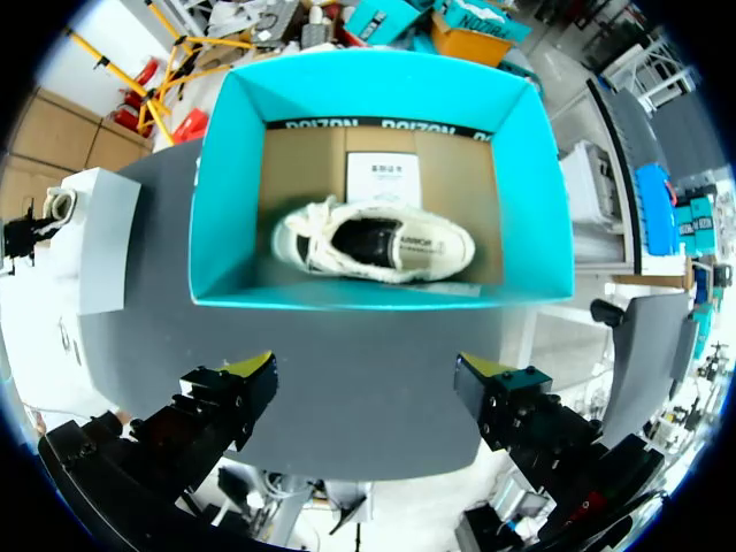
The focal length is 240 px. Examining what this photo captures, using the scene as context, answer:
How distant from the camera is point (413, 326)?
34.9 centimetres

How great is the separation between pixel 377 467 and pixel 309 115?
0.617 meters

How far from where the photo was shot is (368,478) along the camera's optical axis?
0.353 meters

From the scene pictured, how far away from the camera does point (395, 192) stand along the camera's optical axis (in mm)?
345

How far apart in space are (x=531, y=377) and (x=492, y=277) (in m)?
0.299

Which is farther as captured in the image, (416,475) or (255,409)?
(416,475)

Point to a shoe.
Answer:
(374, 242)

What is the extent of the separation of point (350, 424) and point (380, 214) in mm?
333

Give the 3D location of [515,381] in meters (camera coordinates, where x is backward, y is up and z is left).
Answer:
(-0.074, -0.041, -0.057)

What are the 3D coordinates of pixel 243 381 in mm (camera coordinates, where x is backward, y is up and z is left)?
(-79, -42, 48)

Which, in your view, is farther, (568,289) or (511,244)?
(511,244)

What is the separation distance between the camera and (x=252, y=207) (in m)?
0.321

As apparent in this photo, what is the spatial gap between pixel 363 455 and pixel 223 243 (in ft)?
1.360

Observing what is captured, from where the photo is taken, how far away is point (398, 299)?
21.0cm

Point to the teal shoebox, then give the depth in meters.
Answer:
(380, 294), 0.226 meters

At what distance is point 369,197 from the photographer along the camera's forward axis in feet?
1.133

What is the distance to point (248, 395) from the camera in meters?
0.080

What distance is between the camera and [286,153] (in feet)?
1.111
